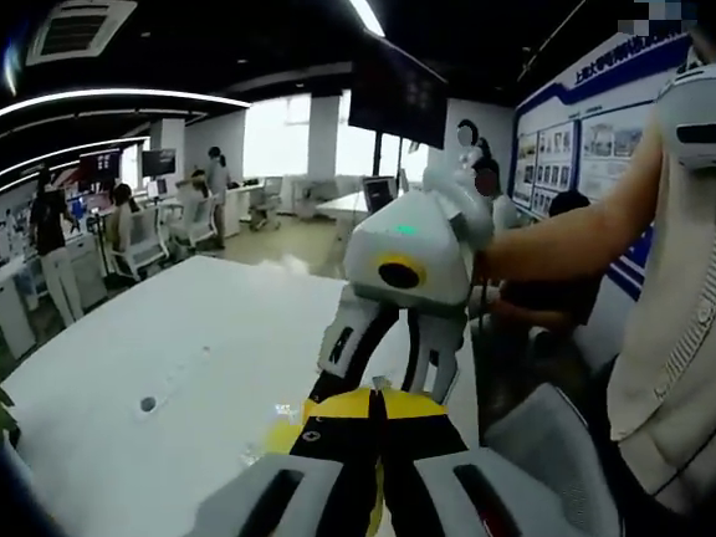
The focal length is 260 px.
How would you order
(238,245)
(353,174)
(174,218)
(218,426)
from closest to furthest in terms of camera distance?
(218,426)
(174,218)
(238,245)
(353,174)

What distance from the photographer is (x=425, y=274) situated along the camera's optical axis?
0.134 meters

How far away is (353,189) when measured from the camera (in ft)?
15.641

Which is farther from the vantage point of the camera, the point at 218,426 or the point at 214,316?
the point at 214,316

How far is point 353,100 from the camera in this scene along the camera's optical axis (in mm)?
664

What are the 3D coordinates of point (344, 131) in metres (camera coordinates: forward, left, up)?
(4.599, 0.283, 2.645)

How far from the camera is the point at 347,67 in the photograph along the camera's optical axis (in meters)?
3.246

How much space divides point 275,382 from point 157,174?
358.0 centimetres

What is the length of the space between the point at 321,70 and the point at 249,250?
3063mm

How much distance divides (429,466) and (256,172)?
601.8 centimetres

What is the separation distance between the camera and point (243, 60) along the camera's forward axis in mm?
2284

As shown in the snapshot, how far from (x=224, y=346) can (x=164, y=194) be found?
11.428 ft

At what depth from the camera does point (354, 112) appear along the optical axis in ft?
2.248

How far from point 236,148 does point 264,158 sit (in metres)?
0.835

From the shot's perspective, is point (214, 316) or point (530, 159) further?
point (530, 159)

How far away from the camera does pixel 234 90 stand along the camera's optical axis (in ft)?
12.163

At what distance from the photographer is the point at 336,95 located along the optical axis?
4371 millimetres

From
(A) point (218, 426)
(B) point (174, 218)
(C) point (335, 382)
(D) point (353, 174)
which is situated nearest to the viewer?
(C) point (335, 382)

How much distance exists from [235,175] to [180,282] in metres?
5.406

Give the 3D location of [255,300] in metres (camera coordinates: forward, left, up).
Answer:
(0.767, 0.317, -0.097)

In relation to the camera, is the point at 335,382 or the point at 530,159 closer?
the point at 335,382

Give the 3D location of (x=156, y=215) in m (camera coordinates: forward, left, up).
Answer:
(1.950, 1.958, 0.496)

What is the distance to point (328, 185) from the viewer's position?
4.813m
